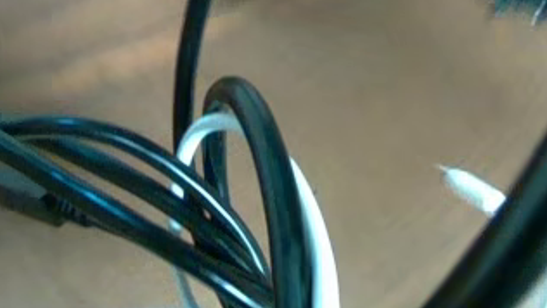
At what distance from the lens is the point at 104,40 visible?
272mm

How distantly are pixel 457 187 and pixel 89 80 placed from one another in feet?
0.694

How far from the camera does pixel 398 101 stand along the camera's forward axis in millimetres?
341

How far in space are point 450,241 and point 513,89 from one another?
130 mm

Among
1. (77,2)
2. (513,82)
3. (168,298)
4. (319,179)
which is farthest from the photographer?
(513,82)

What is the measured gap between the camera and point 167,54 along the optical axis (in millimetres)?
285

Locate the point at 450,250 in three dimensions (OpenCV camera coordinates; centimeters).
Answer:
(10.3, 5.6, 32.4)

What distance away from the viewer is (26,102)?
0.813 ft

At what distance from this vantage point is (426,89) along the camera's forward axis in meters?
0.354

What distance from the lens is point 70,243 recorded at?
237mm

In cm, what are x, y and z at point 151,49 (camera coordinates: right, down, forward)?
(-6.0, -5.1, 28.2)

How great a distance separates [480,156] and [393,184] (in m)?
0.075

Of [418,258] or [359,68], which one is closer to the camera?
[418,258]

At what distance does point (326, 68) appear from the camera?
0.325 metres

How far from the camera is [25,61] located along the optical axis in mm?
253

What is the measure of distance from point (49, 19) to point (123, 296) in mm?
132

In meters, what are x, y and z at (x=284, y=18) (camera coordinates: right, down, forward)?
(0.006, -0.076, 0.323)

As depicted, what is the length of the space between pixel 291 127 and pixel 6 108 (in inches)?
5.44

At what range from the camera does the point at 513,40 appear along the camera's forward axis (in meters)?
0.406

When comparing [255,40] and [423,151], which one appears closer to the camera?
[255,40]

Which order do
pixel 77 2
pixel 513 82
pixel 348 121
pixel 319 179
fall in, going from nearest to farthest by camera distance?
pixel 77 2 → pixel 319 179 → pixel 348 121 → pixel 513 82

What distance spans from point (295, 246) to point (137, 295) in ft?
0.585

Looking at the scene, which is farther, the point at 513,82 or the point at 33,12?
the point at 513,82
